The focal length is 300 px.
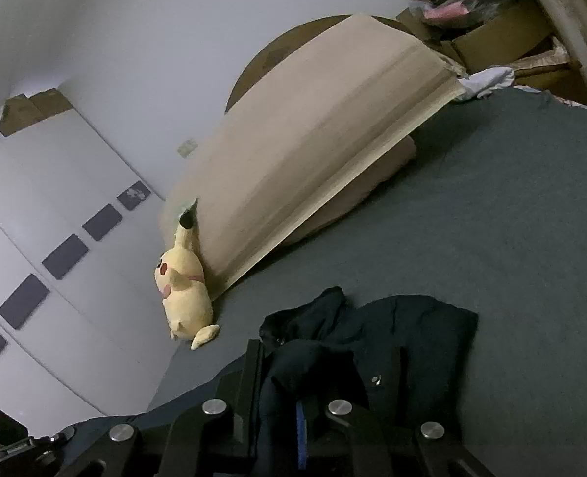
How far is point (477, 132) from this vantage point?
63.7cm

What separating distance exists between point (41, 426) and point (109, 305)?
33.51 inches

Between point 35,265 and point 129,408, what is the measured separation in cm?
98.6

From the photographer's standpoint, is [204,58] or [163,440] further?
[204,58]

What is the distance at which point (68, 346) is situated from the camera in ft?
3.945

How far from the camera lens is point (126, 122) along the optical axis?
80.73 inches

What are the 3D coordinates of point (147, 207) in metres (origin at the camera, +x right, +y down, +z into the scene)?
(-1.146, -0.264, 2.191)

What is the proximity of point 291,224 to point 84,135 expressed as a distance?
225.7cm

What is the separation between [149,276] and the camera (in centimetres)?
189.4

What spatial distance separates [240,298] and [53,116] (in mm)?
2374

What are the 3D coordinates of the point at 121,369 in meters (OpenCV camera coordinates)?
(-0.966, 0.723, 1.388)

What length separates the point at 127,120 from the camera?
2.042m

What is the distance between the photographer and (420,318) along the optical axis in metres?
0.353

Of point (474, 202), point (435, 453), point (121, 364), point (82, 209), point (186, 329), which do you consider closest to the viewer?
point (435, 453)

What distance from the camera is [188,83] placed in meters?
1.836

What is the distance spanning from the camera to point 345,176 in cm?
72.0

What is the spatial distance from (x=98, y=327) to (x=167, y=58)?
1.847 m

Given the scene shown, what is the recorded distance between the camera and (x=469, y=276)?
14.30 inches

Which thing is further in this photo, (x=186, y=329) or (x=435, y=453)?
(x=186, y=329)

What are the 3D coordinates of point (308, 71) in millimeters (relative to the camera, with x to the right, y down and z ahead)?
(49, -459, 741)

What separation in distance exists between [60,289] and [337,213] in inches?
61.41

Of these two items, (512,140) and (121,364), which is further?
(121,364)

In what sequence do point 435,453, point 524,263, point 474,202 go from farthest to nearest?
point 474,202 > point 524,263 > point 435,453
